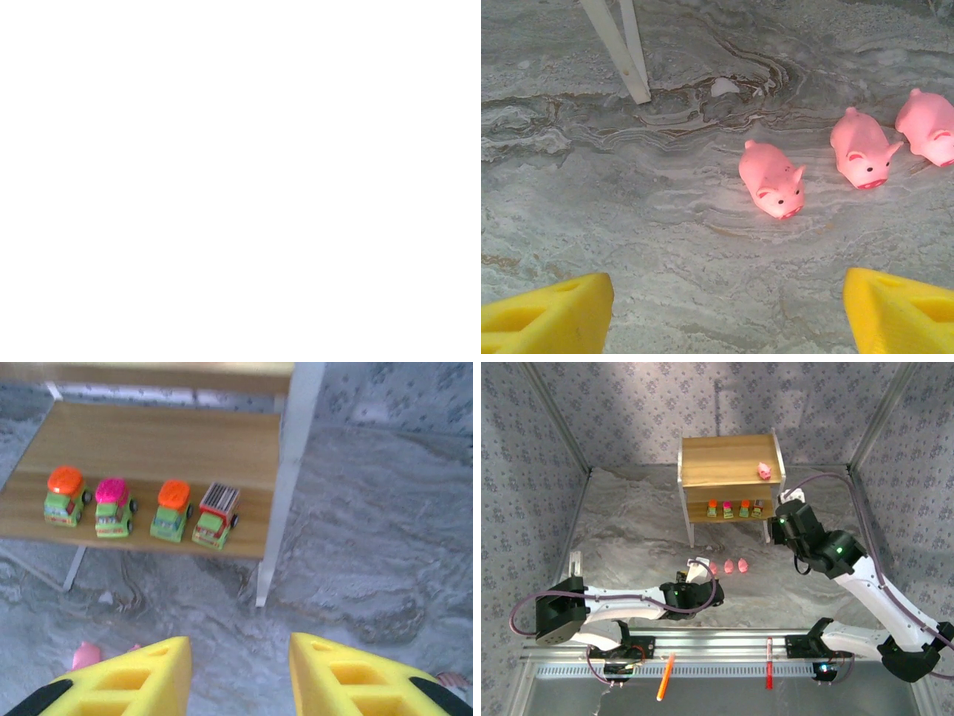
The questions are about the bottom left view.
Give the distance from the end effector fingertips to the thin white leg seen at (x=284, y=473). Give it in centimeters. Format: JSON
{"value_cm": 10.2}
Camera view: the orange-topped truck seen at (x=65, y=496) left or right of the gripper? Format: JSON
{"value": "left"}
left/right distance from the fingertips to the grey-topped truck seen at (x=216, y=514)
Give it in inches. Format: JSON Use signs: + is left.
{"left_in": 0.7}
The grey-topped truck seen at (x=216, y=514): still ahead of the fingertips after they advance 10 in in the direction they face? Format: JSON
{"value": false}
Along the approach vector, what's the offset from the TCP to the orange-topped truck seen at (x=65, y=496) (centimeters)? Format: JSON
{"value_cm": 18.6}
